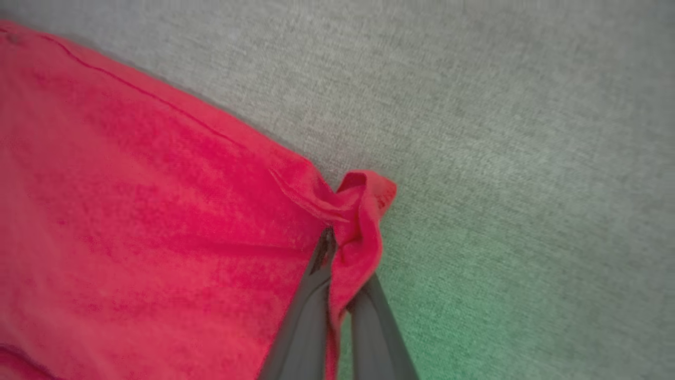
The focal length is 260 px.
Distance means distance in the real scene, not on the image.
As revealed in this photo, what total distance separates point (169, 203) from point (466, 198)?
0.120 meters

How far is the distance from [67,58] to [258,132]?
10.7cm

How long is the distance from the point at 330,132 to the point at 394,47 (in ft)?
0.140

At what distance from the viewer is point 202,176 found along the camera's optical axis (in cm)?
10.6

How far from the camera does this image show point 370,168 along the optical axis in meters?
0.102

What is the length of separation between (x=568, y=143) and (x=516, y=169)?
0.073ft

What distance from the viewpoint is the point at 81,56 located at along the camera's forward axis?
0.115 metres

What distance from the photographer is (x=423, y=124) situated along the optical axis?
10.0cm

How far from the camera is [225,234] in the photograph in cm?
10.5

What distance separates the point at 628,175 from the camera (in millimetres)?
92

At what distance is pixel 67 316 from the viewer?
114mm

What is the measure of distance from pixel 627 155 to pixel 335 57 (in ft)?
0.389

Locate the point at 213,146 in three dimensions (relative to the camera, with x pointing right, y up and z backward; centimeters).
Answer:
(-5.1, 2.6, -10.6)

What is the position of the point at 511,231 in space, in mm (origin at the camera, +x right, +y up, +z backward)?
(64, -8, -95)

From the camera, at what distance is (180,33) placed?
0.115 metres

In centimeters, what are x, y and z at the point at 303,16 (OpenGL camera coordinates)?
(-1.5, 8.2, -10.8)

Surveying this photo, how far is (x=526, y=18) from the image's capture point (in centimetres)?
9.9

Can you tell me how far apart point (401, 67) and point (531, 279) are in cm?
9.5
